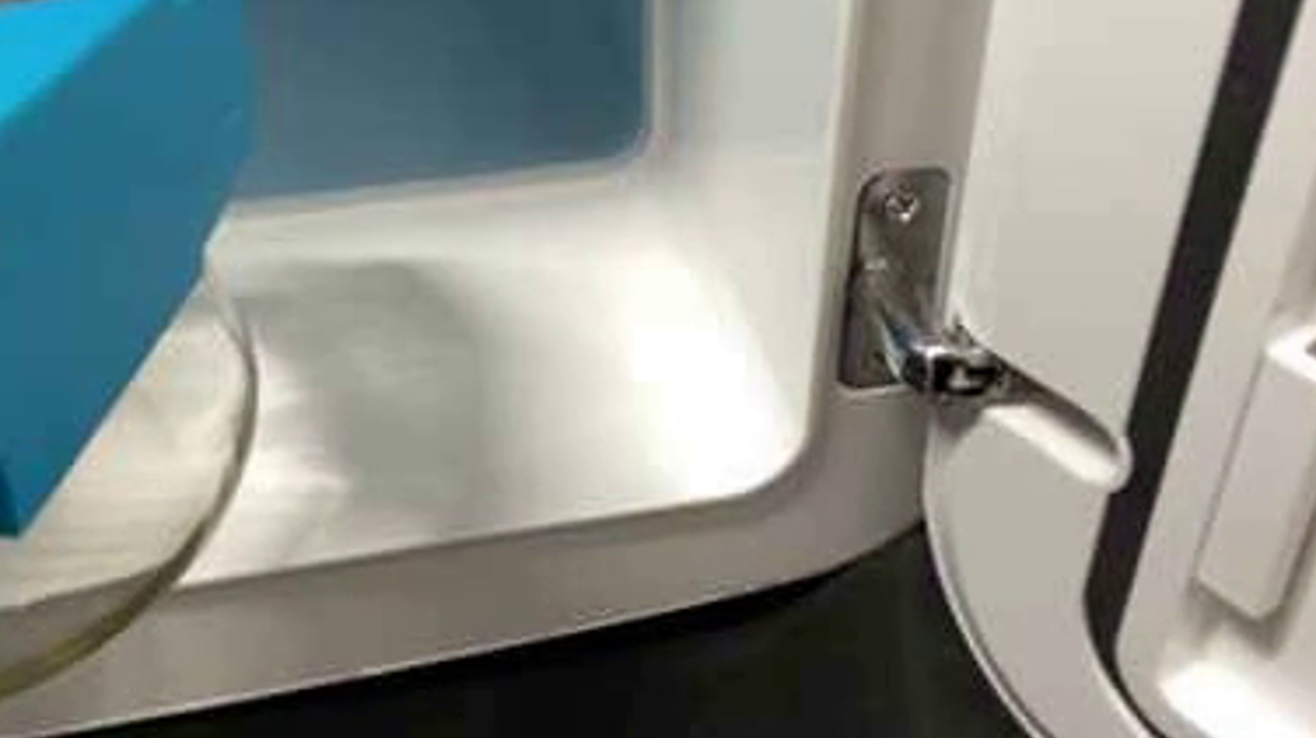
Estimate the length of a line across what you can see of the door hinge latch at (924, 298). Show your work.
True size: about 2.7 cm
Edge pixels: (924, 169), (924, 393)
Size in pixels = 393 - 169 = 224 px
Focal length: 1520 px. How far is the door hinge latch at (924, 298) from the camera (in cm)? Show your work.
Distance from the camera = focal length * true size / size in pixels = 1520 * 2.7 / 224 = 18.3 cm
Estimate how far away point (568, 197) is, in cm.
27.0
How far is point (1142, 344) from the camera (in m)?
0.162
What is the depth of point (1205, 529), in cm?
16.3
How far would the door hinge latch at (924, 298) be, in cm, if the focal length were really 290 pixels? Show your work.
Distance from the camera = focal length * true size / size in pixels = 290 * 2.7 / 224 = 3.5 cm
